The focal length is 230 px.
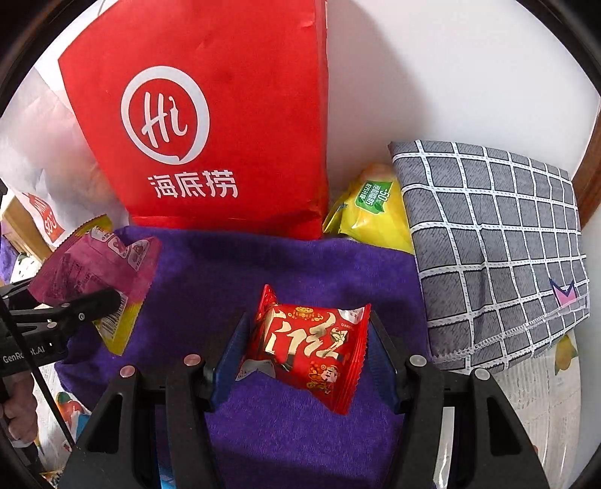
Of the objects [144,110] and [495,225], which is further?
[495,225]

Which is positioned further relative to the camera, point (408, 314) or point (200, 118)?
point (408, 314)

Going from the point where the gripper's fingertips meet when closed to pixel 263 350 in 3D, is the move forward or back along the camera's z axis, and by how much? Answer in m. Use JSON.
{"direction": "back", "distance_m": 0.037}

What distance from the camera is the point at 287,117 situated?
12.4 cm

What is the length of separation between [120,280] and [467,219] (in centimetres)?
29.4

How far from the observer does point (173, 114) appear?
11.8cm

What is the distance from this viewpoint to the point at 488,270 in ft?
0.509

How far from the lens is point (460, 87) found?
0.512 feet

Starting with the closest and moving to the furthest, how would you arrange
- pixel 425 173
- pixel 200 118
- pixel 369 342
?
pixel 369 342, pixel 200 118, pixel 425 173

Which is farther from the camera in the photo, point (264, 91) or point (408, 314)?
point (408, 314)

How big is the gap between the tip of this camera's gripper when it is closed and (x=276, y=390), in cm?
6.8

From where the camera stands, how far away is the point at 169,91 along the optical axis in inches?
4.11

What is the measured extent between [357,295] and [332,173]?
0.157 metres

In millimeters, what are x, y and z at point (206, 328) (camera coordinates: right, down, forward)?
(-86, 63, 182)

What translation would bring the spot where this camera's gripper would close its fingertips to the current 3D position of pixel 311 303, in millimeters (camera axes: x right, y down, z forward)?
(4, 3, 63)

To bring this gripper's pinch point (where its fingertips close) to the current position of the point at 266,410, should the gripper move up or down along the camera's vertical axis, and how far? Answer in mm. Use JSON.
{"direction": "down", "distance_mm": 75}

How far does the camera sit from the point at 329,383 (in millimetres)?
86

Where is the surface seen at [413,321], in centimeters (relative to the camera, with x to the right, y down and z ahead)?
(7.8, 4.8, 15.1)

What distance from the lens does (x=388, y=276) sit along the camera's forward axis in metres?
0.176

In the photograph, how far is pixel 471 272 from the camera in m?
0.153

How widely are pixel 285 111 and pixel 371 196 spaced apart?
11.5 centimetres

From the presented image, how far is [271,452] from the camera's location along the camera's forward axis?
11.8 cm

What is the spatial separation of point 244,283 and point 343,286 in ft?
0.292

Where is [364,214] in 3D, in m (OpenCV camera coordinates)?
(0.053, -0.037, 0.199)

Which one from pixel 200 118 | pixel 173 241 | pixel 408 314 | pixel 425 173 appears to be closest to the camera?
pixel 200 118

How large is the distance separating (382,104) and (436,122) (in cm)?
6.7

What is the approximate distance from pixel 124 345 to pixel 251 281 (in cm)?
12.5
